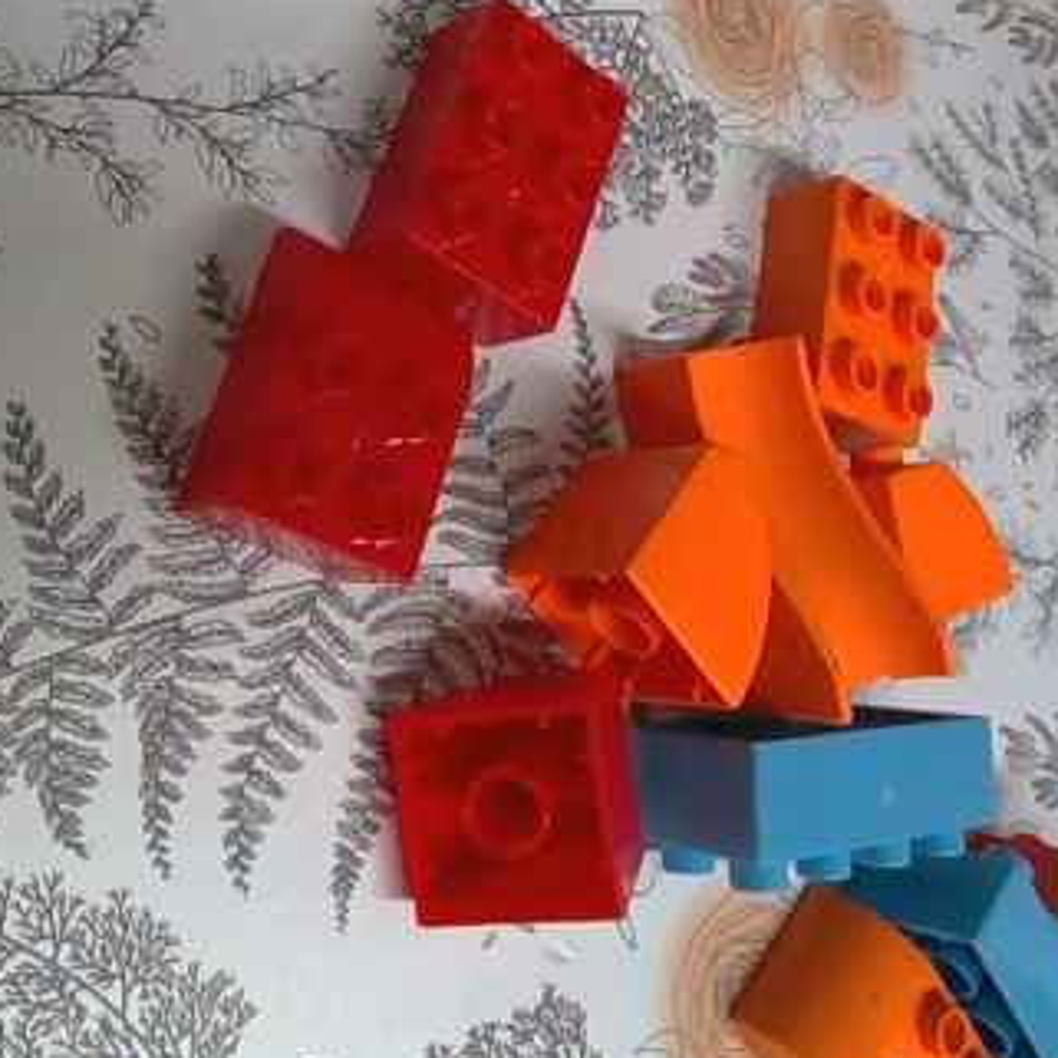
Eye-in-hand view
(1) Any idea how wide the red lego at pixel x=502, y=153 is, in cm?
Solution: ~3.5 cm
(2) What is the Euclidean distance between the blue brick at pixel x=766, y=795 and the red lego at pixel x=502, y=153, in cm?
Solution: ~11.0 cm
